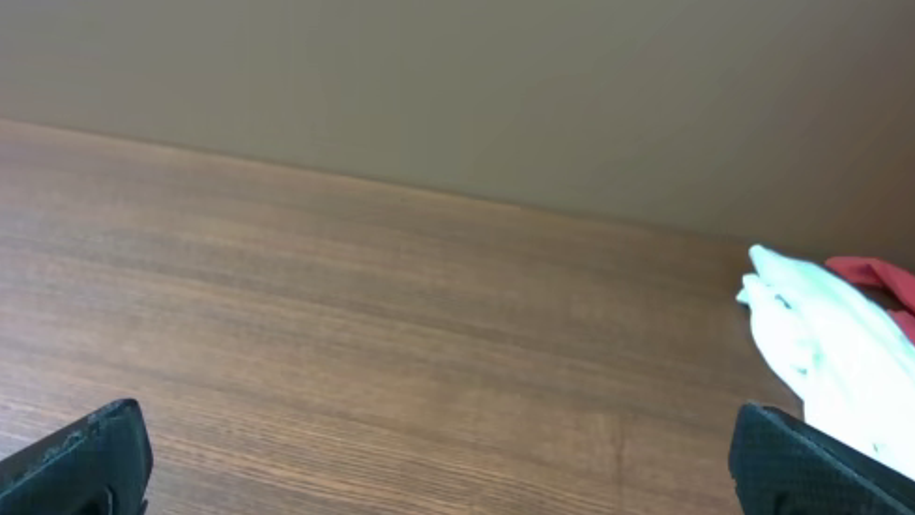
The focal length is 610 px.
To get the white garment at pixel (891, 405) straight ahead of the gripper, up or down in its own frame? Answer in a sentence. Move the gripper down.
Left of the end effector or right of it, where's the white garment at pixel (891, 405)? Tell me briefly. Right, judging by the image.
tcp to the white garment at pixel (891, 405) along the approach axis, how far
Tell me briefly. Still 217 millimeters.
